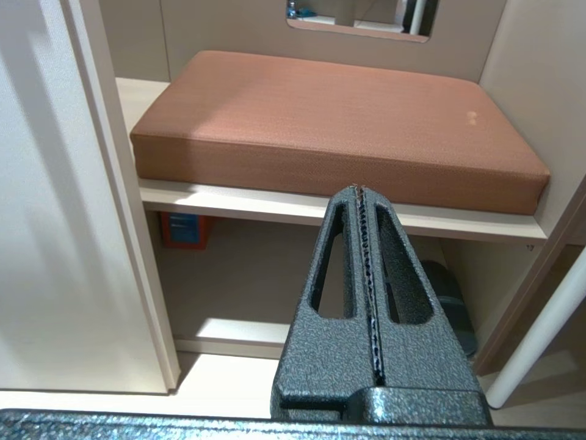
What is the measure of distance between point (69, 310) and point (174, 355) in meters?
0.22

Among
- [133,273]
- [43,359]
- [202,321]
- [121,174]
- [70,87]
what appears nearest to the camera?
[70,87]

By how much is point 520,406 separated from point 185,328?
74.5cm

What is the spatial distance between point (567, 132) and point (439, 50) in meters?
0.43

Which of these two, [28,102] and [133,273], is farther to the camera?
[133,273]

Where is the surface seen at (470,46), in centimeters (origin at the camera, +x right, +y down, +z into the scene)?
(42.1, -41.1, 90.2)

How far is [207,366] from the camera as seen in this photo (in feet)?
2.82

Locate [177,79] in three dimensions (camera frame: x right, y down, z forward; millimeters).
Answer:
(-224, -273, 786)

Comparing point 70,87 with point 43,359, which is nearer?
point 70,87

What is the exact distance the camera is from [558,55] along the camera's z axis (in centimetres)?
62.3

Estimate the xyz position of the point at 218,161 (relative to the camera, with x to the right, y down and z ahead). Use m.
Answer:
(-0.118, -0.093, 0.642)

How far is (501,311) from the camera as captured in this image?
0.73 metres

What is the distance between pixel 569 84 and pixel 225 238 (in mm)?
831

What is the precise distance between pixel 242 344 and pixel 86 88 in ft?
1.94

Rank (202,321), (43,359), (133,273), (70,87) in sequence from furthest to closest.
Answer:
1. (202,321)
2. (43,359)
3. (133,273)
4. (70,87)

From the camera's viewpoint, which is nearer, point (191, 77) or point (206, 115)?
point (206, 115)

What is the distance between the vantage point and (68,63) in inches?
16.48

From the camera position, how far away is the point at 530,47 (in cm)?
71.5

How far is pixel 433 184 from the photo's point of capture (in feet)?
2.06

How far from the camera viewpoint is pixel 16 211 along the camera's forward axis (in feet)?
1.76

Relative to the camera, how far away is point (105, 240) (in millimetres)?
561

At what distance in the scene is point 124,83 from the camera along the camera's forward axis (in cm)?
99.1

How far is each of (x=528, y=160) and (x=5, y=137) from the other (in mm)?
736
